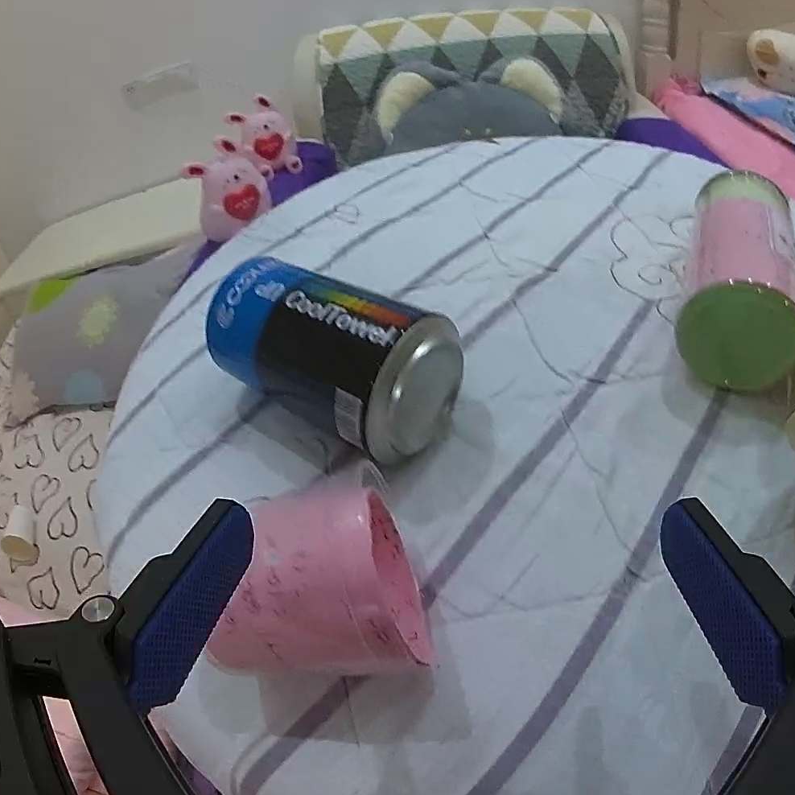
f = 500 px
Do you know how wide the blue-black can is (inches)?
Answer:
2.3
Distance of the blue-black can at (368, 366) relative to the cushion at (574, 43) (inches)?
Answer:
40.1
